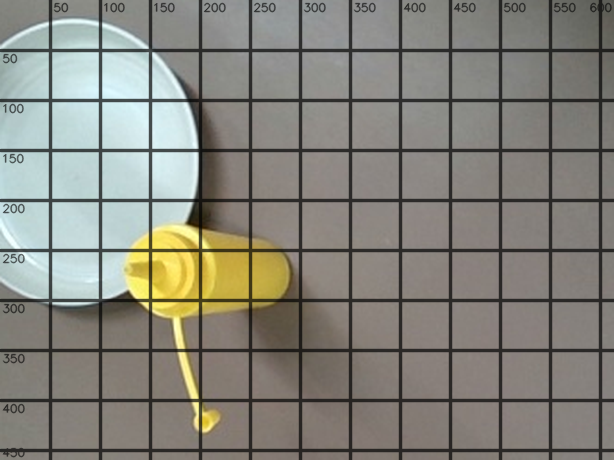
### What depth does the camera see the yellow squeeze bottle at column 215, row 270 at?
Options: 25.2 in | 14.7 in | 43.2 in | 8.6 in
14.7 in

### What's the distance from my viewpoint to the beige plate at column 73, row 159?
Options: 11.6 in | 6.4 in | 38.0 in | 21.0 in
21.0 in

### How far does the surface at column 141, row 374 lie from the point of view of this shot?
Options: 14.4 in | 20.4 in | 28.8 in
20.4 in

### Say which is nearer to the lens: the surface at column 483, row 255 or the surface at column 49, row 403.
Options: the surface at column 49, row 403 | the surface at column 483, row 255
the surface at column 483, row 255

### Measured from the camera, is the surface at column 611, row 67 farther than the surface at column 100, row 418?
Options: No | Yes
No

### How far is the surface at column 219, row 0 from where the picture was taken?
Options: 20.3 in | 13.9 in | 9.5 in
20.3 in

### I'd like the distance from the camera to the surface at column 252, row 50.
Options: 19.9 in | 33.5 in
19.9 in

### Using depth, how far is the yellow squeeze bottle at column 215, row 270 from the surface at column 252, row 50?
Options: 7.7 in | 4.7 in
7.7 in

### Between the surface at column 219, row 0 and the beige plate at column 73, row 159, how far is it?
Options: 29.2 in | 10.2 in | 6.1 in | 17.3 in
6.1 in

